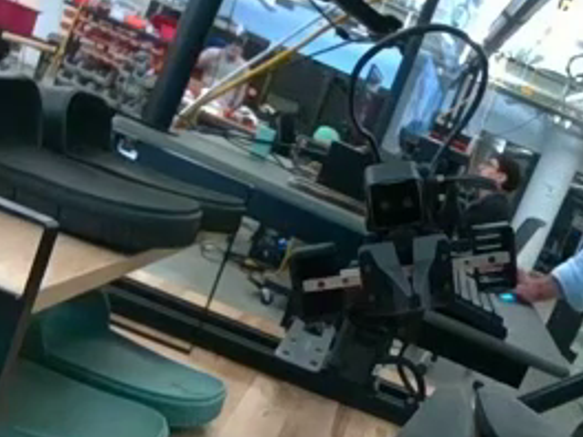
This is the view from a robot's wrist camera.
The z-distance from the camera to the point at (230, 325) is 64.1 centimeters.
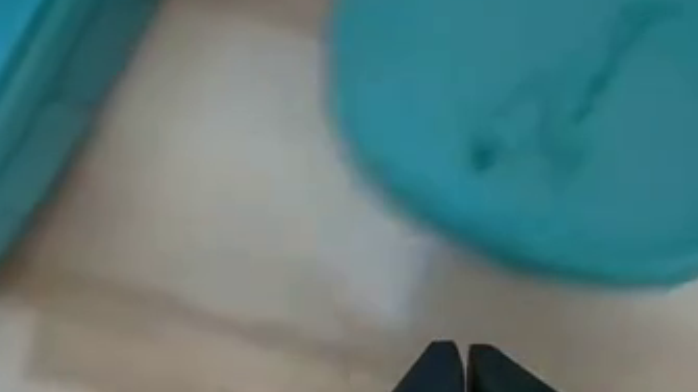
The z-distance from the camera to the point at (242, 388) is 13.5 centimeters.
